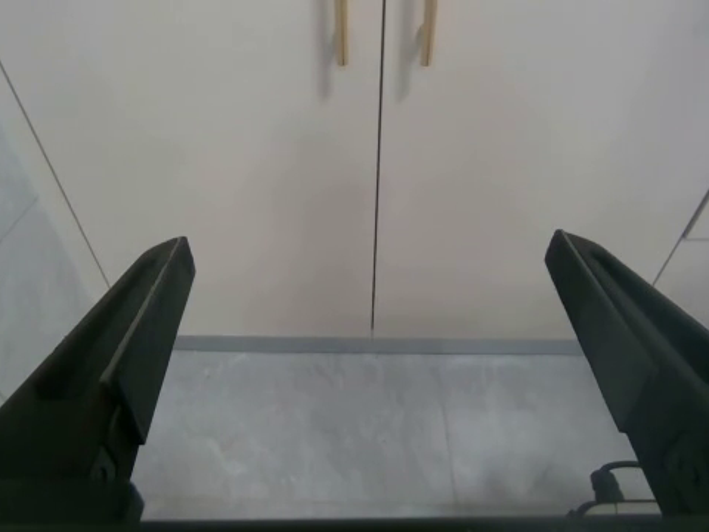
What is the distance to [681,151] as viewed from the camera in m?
0.545

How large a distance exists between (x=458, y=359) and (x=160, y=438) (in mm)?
526

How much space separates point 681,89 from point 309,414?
2.165 ft

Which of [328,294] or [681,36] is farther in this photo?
[328,294]

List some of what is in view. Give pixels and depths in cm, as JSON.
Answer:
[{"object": "cabinet doors", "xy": [387, 163], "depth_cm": 55.5}]

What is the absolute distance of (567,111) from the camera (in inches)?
20.22

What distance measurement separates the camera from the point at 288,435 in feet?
2.471

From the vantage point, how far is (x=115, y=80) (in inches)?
19.12

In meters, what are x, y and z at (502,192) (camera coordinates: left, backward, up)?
(-0.178, -0.584, 0.088)

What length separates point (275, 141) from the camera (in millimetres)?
535

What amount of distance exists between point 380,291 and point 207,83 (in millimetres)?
365

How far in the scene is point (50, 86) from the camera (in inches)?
19.24

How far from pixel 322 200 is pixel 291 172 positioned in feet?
0.176

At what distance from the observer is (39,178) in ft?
1.853

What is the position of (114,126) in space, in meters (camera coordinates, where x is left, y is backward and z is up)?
(0.272, -0.520, 0.157)

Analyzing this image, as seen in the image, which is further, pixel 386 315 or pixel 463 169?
pixel 386 315

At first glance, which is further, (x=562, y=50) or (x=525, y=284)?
(x=525, y=284)

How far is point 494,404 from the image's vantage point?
31.35 inches
